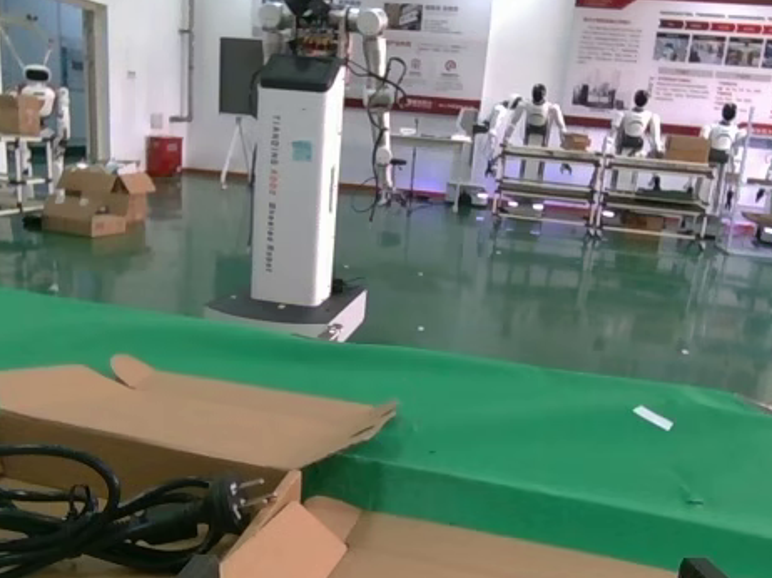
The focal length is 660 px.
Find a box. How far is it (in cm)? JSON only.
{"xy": [684, 147], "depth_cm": 568.4}
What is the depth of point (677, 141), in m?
5.727
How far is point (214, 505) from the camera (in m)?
0.383
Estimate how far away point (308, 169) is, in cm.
250.1
